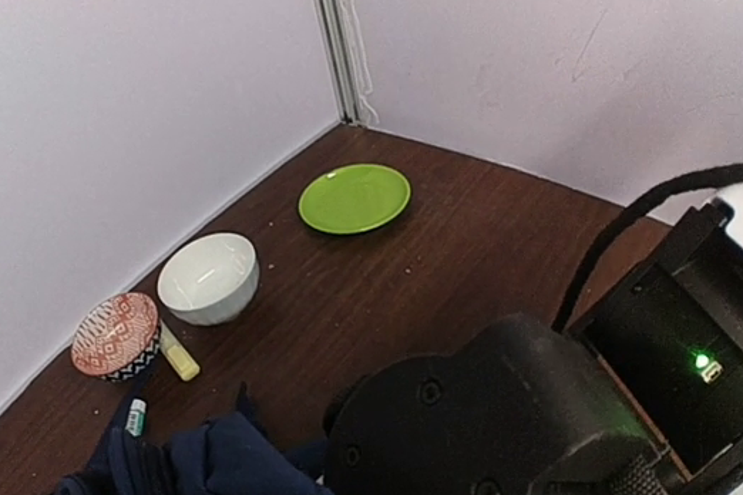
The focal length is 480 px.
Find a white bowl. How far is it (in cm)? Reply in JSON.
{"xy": [208, 282], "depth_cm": 54.0}
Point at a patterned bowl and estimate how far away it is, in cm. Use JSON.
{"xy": [117, 339], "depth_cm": 54.3}
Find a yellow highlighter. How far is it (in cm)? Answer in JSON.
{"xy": [177, 356], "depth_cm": 50.8}
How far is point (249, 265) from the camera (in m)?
0.515
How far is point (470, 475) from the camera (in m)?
0.092
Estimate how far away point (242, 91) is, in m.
0.672
